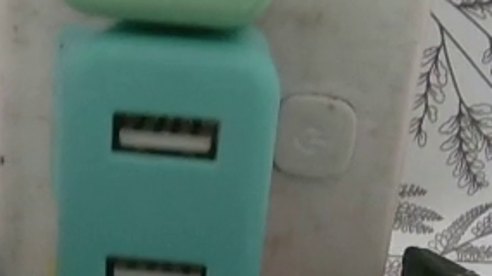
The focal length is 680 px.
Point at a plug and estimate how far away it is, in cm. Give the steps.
Pixel: (168, 116)
Opposite edges: (57, 191), (268, 191)
Apparent size = 268 − 57 = 211 px
Actual size ≈ 2.5 cm
Distance from the camera = focal length × actual size / apparent size = 680 × 2.5 / 211 = 8.1 cm
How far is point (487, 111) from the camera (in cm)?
15.4
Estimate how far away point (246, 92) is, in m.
0.08
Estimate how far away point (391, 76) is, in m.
0.12
